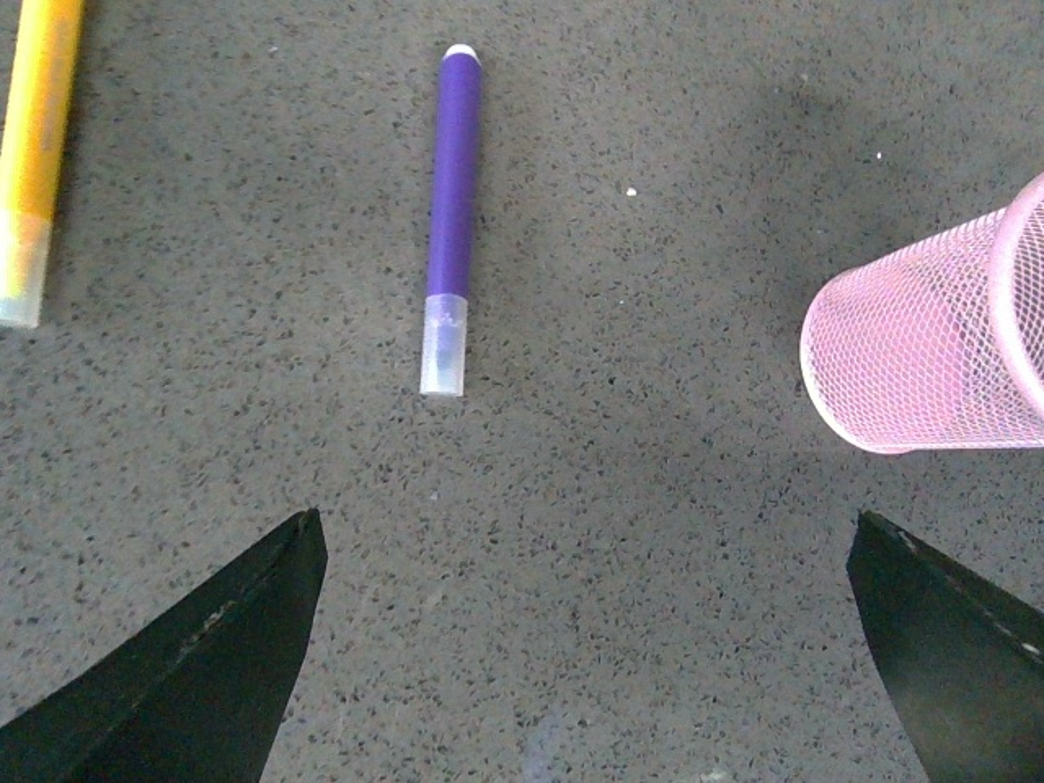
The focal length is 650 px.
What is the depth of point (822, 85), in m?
0.285
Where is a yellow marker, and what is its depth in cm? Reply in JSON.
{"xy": [35, 74], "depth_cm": 20.8}
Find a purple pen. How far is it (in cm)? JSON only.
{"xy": [462, 72], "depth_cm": 23.5}
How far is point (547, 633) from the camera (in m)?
0.229
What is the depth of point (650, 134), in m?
0.264
